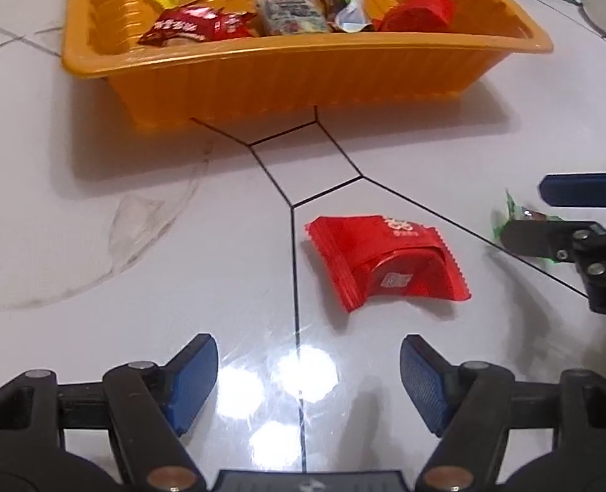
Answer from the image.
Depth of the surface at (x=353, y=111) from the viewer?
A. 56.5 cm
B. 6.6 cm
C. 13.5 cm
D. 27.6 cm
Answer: D.
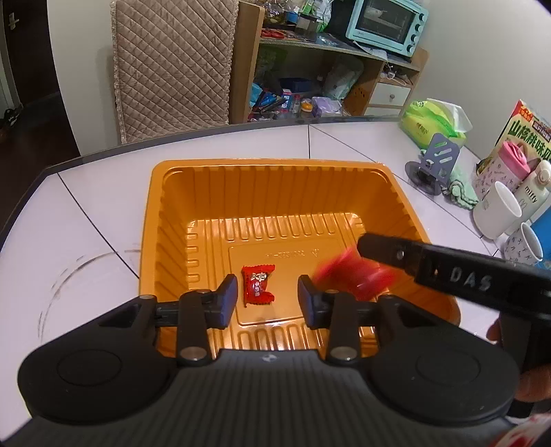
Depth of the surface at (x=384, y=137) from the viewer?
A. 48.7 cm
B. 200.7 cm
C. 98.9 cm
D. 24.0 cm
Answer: A.
